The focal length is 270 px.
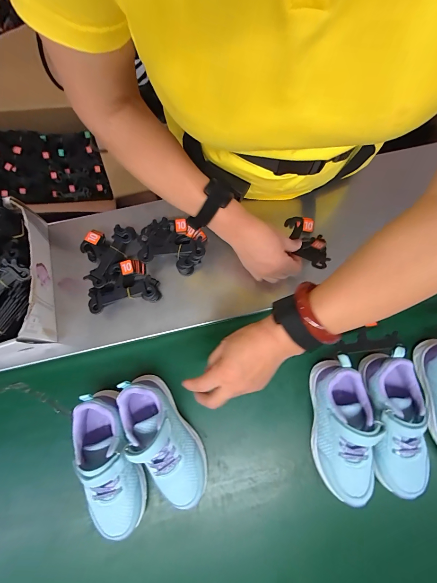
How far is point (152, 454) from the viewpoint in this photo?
0.345 meters

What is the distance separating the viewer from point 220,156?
14.25 inches

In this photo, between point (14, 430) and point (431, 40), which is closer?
point (431, 40)

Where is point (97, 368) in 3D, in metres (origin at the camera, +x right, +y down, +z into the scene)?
(-0.199, 0.127, 0.447)

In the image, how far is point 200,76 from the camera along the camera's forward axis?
0.186 metres

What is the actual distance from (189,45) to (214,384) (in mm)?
293

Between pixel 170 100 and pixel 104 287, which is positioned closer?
pixel 170 100

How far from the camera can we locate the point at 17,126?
92.8 centimetres

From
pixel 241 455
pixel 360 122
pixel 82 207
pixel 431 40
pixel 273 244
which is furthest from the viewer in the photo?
pixel 82 207

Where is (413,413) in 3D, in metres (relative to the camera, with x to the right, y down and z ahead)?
(0.280, 0.174, 0.389)

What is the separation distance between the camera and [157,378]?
443mm

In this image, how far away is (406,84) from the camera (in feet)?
0.562

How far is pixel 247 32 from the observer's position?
16.2 cm

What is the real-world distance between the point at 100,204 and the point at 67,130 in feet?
1.072

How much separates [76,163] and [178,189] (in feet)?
2.754

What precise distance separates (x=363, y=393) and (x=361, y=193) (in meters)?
0.381

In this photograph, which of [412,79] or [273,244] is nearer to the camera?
[412,79]

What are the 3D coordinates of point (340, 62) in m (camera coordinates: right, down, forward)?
(0.074, -0.139, 0.165)

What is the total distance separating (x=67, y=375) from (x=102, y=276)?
17.4cm

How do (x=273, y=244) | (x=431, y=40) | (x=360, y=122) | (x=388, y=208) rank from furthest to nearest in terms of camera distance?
1. (x=388, y=208)
2. (x=273, y=244)
3. (x=360, y=122)
4. (x=431, y=40)

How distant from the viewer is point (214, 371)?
0.307 metres

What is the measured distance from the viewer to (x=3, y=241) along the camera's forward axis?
45.7 cm

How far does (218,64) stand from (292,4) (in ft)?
0.170
